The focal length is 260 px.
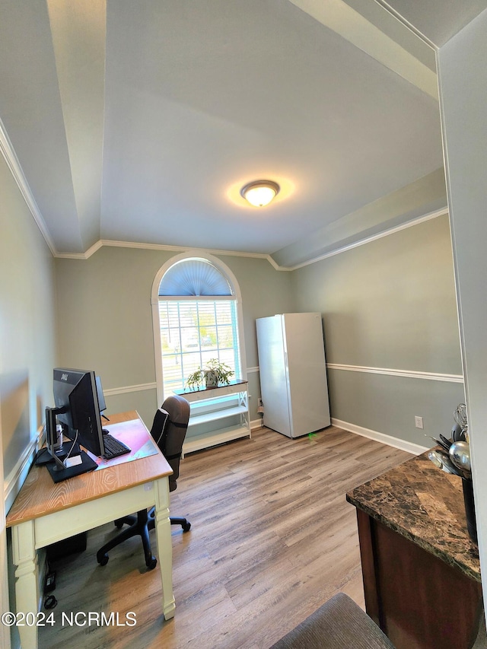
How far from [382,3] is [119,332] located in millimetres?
3236

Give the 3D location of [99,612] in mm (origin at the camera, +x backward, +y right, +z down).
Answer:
(-1405, -768, 1536)

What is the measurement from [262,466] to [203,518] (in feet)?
2.94

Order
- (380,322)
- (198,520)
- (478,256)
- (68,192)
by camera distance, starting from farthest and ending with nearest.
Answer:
(380,322), (198,520), (68,192), (478,256)

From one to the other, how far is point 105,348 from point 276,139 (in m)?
2.70

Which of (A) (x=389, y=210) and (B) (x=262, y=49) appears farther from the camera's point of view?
(A) (x=389, y=210)

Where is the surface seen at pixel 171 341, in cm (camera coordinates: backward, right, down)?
(-349, -95, 23)

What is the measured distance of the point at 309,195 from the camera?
2.41 m

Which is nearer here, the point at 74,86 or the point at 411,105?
the point at 74,86

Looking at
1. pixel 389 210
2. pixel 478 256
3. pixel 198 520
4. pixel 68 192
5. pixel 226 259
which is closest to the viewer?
pixel 478 256

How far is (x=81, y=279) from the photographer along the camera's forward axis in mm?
2977

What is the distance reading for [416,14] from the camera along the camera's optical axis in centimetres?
56

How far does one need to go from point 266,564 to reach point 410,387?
2245 mm

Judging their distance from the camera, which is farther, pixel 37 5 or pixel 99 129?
pixel 99 129

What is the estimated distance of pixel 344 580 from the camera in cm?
151

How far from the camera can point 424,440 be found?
279cm

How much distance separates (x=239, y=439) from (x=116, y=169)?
3241mm

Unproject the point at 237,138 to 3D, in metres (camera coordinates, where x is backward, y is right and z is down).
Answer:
(-1.61, -0.03, -1.14)

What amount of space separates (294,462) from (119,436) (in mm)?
1845

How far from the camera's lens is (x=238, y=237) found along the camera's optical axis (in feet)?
10.8

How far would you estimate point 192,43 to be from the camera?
107cm

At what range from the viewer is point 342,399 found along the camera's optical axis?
3660 mm

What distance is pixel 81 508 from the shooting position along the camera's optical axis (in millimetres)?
1188
